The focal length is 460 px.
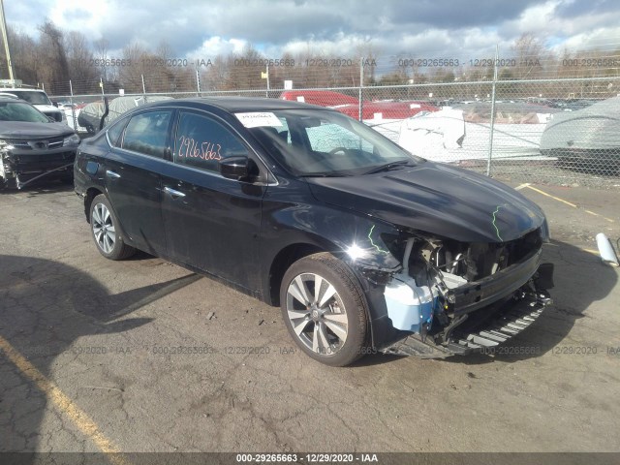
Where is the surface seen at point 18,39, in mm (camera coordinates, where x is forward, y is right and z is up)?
(49938, -31739, 21071)

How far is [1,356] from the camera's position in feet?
10.8

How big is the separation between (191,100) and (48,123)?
718 cm

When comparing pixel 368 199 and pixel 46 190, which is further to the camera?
pixel 46 190

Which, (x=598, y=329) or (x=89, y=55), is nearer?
(x=598, y=329)

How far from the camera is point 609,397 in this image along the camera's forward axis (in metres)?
2.84

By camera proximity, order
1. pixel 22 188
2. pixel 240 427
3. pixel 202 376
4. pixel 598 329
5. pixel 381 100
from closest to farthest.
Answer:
pixel 240 427 < pixel 202 376 < pixel 598 329 < pixel 22 188 < pixel 381 100

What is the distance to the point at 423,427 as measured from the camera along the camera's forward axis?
2.59m

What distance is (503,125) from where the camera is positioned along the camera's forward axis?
35.7 feet

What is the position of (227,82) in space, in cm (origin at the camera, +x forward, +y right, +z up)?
(1811, -327, 592)

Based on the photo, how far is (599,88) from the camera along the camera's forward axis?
9781 millimetres

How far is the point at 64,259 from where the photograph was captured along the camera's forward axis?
525 cm

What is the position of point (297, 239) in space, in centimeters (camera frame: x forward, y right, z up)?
(311, -8, -5)

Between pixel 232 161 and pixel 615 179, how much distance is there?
8511 millimetres

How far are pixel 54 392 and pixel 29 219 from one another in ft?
16.6

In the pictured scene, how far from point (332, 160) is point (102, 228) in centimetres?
295

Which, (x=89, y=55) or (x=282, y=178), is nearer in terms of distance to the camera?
(x=282, y=178)

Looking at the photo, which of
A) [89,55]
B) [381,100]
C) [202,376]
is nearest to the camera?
[202,376]

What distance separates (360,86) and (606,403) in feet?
27.3

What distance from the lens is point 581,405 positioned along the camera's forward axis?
2.77 metres

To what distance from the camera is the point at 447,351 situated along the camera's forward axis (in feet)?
9.01

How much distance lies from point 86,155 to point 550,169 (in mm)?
9260

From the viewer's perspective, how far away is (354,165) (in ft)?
12.0
